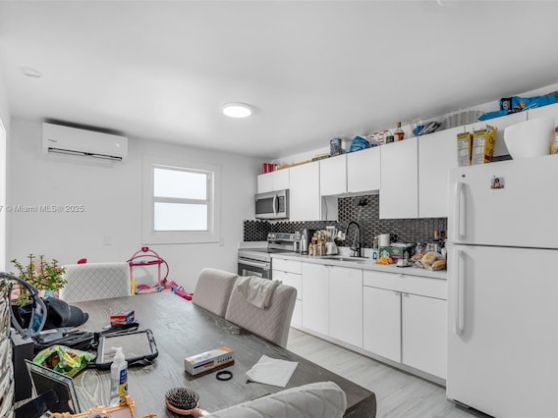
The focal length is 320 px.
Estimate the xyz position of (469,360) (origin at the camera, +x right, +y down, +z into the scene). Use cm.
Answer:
(126, 101, 215)

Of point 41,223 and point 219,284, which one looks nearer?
point 219,284

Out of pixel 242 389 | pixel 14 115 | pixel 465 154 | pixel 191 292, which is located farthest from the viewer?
pixel 191 292

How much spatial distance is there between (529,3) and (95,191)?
3900mm

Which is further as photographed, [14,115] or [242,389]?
[14,115]

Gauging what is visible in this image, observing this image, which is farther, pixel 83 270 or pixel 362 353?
pixel 362 353

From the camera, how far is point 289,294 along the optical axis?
162 cm

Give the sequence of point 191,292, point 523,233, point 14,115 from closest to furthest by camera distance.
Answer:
point 523,233, point 14,115, point 191,292

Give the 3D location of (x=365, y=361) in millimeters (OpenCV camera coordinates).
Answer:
(790, 1394, 2928)

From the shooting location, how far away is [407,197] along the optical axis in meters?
3.03

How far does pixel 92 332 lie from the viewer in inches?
58.7

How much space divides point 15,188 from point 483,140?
417cm

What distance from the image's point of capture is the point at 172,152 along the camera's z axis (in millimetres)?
4115

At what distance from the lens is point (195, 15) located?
1.62m

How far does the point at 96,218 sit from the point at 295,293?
9.49 feet

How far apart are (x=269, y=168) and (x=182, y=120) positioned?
6.04ft

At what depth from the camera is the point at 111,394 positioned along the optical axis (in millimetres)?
930

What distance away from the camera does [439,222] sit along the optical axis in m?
3.05

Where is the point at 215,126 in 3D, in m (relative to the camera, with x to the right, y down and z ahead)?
(-0.68, -0.88, 3.38)

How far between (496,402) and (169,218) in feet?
12.2

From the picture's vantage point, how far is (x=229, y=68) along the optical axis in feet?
7.04

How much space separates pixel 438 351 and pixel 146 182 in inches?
138

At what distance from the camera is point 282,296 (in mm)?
1617
